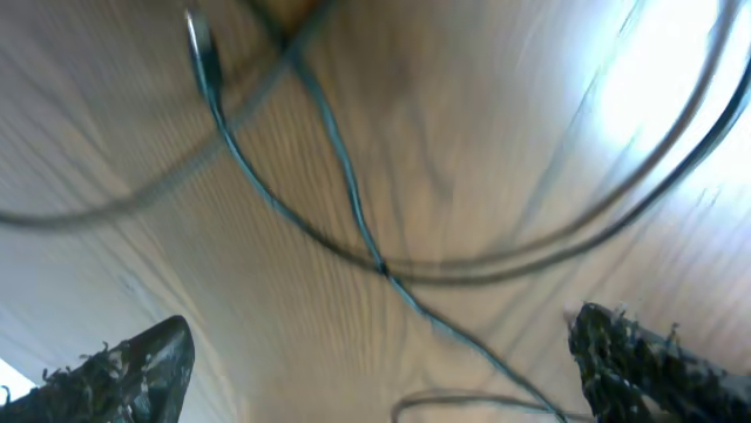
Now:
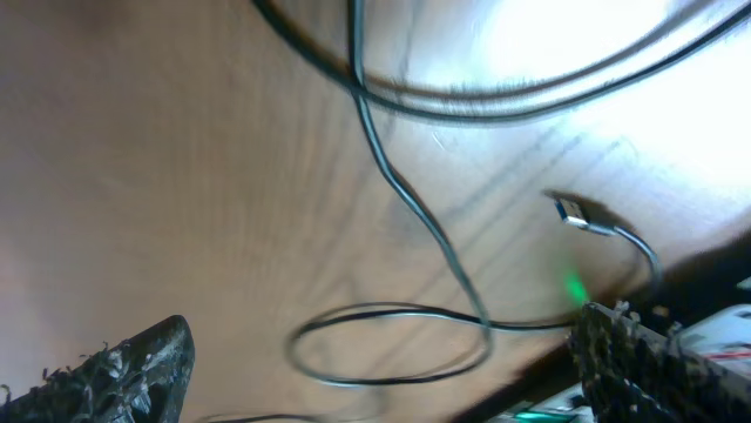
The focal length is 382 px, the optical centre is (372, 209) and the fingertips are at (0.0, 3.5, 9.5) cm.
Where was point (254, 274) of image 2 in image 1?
[353, 366]
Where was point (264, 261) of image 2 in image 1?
[359, 360]
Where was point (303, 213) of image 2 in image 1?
[373, 330]
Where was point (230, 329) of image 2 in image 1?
[348, 402]
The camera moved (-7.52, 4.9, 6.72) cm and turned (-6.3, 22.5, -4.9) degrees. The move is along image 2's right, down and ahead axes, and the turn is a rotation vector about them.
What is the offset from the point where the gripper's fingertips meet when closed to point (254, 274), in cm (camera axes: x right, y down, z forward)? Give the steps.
In image 1: (353, 366)
Lens distortion: small
Corrected for the turn = (353, 366) rotated by (6.3, -22.5, 4.9) degrees = (182, 324)
Disparity in x = 182 - 254 = -72 px
Pixels from centre = 182 - 372 = -190 px
Depth = (focal length * move right - pixels from centre * move ahead) / disparity = (382 * (-7.52) - (-190) * 6.72) / (-72) = (-2872.64 - (-1276.8)) / (-72) = -1595.84 / (-72) = 22.2 cm
Right of the camera = (x - centre x) * depth / focal length = (254 - 372) * 22.2 / 382 = -6.9 cm
Down from the camera = (y - centre y) * depth / focal length = (274 - 209) * 22.2 / 382 = 3.8 cm
From the fingertips = (right, down, depth) - fingertips = (-6.9, 3.8, 22.2) - (0.0, 3.5, 9.5) = (-6.9, 0.3, 12.7) cm
Between the fingers? no
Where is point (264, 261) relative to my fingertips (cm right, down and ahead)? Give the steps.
In image 1: (359, 360)
Lens distortion: small
Corrected for the turn = (359, 360) rotated by (6.3, -22.5, 4.9) degrees = (189, 317)
Disparity in x = 189 - 264 = -75 px
Pixels from centre = 189 - 372 = -183 px
Depth = (focal length * move right - pixels from centre * move ahead) / disparity = (382 * (-7.52) - (-183) * 6.72) / (-75) = (-2872.64 - (-1229.76)) / (-75) = -1642.88 / (-75) = 21.9 cm
Right of the camera = (x - centre x) * depth / focal length = (264 - 372) * 21.9 / 382 = -6.2 cm
Down from the camera = (y - centre y) * depth / focal length = (261 - 209) * 21.9 / 382 = 3.0 cm
From the fingertips = (right, down, depth) - fingertips = (-6.2, 3.0, 21.9) - (0.0, 3.5, 9.5) = (-6.2, -0.5, 12.4) cm
Between the fingers? no
